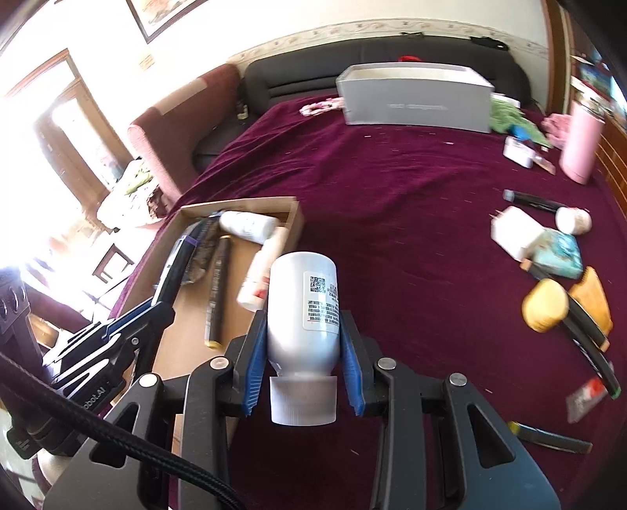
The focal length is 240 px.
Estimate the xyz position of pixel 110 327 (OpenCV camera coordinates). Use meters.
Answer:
(-0.154, 0.057, 0.143)

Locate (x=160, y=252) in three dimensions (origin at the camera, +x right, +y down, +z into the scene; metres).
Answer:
(-0.203, -0.006, 0.306)

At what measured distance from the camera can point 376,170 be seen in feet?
1.023

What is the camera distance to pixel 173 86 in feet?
5.141

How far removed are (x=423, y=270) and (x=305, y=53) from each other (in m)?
1.500

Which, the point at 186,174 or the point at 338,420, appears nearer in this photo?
the point at 338,420

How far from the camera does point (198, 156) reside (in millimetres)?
1215

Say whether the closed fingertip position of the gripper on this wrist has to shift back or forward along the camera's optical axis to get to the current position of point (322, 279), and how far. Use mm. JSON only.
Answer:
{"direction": "back", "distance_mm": 19}

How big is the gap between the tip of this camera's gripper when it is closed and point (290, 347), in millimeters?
37

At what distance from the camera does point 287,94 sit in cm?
124.3

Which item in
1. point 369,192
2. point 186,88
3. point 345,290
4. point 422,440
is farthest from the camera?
point 186,88

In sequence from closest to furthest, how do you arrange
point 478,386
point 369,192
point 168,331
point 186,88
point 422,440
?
1. point 422,440
2. point 478,386
3. point 168,331
4. point 369,192
5. point 186,88

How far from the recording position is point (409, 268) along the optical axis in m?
0.216

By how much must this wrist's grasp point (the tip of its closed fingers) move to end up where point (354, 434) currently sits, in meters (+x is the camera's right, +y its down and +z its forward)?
(0.040, 0.100, 0.016)

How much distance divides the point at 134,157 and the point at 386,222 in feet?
11.047

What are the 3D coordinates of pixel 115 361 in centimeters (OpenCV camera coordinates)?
(-10.6, 6.0, 9.7)

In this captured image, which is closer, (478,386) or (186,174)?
(478,386)

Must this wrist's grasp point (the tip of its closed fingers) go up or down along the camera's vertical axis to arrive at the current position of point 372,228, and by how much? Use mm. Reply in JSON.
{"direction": "up", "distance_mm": 68}

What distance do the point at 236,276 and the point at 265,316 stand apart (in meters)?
0.163

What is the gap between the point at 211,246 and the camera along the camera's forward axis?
0.297 meters

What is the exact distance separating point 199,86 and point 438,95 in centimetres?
142.5

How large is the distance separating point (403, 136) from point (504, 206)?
20.9 cm

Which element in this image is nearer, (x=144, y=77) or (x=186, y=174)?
(x=186, y=174)

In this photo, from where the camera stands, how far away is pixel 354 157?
0.343m

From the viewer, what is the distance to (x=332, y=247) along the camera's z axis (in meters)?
0.257

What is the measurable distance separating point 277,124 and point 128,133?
1.020m

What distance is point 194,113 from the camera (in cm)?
113.9
